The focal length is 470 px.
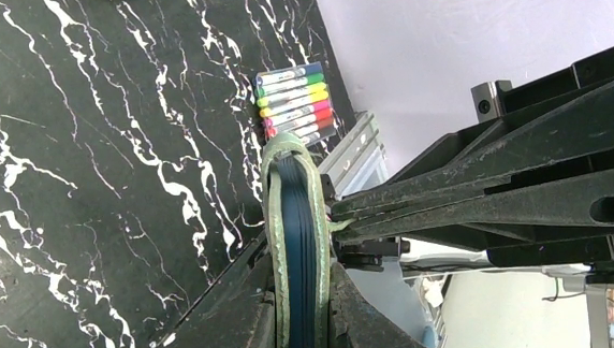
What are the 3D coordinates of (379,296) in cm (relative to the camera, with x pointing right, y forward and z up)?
(12.4, 78.3, -21.1)

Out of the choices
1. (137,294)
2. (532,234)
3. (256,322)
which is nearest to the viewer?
(256,322)

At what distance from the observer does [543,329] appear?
8.479 feet

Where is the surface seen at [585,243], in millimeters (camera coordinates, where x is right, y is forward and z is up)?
(101, 166, -25)

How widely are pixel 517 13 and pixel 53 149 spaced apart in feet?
1.866

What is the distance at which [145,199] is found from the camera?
41.8cm

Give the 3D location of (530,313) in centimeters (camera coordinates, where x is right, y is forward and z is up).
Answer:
(132.9, 268.3, -82.6)

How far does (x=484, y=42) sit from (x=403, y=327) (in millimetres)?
515

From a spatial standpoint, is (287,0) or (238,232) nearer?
(238,232)

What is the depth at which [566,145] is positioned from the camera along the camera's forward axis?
139 millimetres

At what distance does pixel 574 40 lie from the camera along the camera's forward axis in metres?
0.600

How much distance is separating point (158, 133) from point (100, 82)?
0.223 feet

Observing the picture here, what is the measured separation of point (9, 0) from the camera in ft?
1.114

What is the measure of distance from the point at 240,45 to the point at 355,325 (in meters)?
0.504

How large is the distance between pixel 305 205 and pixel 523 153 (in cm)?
7.4

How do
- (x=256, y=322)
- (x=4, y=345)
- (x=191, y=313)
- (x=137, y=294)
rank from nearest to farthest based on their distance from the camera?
(x=256, y=322) < (x=4, y=345) < (x=137, y=294) < (x=191, y=313)

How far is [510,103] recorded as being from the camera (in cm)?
19.7

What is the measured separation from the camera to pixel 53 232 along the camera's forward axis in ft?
1.138

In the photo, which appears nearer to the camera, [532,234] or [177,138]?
[532,234]

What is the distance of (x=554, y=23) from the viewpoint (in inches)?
23.66

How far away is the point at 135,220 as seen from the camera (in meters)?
0.407

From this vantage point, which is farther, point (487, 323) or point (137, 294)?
point (487, 323)

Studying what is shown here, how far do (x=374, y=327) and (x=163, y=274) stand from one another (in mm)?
378
